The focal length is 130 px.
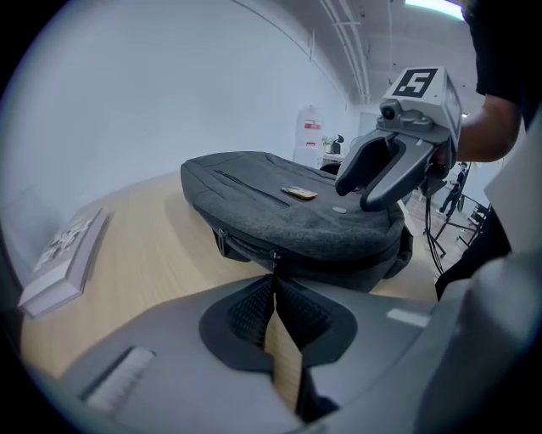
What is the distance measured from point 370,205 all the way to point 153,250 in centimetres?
27.0

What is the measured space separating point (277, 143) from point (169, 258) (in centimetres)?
122.5

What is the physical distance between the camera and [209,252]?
0.500 feet

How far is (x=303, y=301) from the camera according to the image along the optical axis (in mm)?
72

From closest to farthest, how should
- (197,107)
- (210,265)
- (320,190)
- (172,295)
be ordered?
(172,295), (210,265), (320,190), (197,107)

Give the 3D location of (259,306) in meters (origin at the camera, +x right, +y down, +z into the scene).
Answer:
(-0.008, 0.065, 0.082)

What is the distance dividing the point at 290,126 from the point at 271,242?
139.1 cm

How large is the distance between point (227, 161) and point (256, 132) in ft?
2.584

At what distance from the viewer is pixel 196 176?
0.205 meters

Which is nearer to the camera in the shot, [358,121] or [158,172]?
[158,172]

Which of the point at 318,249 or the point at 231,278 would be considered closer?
the point at 318,249

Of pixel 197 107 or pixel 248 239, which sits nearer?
pixel 248 239

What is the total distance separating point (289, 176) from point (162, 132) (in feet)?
2.228

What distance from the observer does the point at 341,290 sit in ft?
0.224

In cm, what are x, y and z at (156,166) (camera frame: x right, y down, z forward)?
(-58.7, -25.9, 50.1)

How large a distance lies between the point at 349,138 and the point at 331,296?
4235mm

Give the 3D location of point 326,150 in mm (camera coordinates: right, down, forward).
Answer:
(916, -1100, 1891)

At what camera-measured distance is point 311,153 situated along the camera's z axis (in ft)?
4.036

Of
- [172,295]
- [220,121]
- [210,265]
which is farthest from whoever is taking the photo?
[220,121]

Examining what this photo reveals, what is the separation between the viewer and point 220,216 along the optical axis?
0.444 ft

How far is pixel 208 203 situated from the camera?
0.150 m

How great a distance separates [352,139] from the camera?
2995 millimetres

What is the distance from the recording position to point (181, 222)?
0.674 feet
